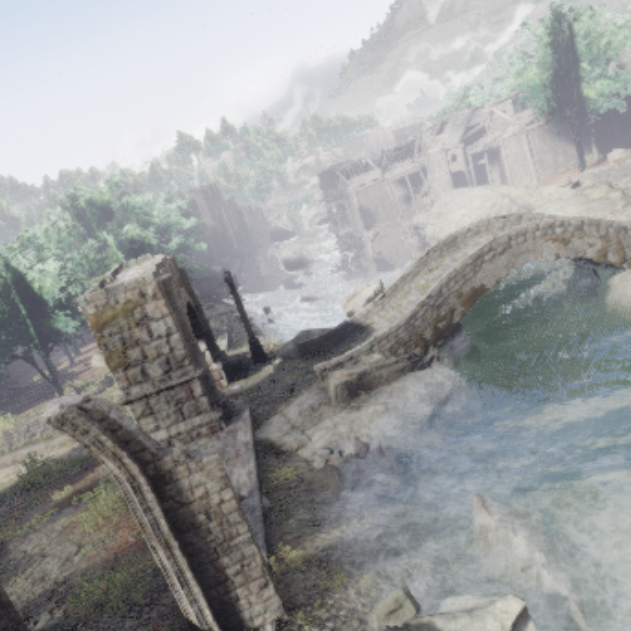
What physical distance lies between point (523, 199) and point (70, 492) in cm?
3793

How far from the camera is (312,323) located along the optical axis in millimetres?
40065

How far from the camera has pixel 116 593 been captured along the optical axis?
12.7 m

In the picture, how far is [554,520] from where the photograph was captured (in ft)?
45.6

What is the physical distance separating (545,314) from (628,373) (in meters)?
7.71

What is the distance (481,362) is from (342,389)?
6905 millimetres

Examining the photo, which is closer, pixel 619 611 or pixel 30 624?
pixel 619 611

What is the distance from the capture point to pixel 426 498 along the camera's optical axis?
16.0 meters

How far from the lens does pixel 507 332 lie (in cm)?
2727

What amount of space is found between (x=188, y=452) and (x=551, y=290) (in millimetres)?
24488

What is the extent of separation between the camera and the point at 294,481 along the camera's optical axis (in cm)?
1731

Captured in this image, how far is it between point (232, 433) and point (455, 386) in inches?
329

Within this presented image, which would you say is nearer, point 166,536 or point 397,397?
point 166,536

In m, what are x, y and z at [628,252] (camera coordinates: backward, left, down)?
(-25.39, -13.92, -2.75)

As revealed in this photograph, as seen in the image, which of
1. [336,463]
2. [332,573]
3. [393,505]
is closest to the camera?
[332,573]

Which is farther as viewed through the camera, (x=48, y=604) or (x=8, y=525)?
(x=8, y=525)

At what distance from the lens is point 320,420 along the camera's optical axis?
20789 mm

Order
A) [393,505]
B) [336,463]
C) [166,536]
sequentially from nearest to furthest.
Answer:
[166,536], [393,505], [336,463]

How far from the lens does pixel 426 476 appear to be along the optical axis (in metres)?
17.3

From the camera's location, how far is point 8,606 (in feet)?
34.2

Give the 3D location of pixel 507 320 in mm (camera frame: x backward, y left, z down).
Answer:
(-28687, -9590, 294)

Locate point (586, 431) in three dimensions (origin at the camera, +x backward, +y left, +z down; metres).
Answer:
(-17.78, -8.48, 3.67)

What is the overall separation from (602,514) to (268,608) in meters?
8.16
